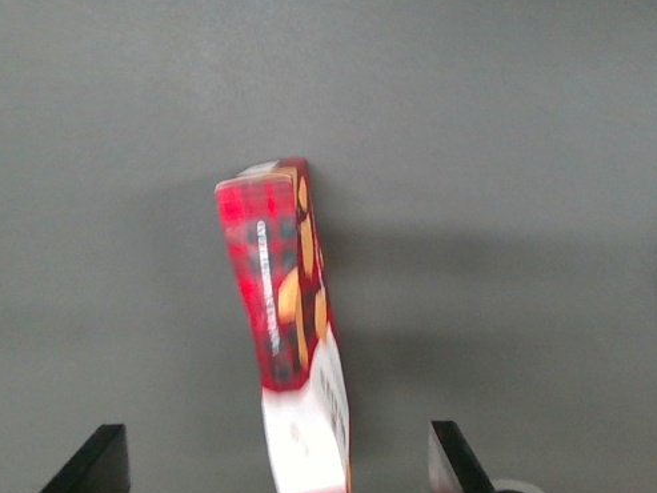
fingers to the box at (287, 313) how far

Roughly 12.4 cm.

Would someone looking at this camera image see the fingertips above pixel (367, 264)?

No.

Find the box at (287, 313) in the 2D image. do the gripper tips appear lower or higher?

Lower.

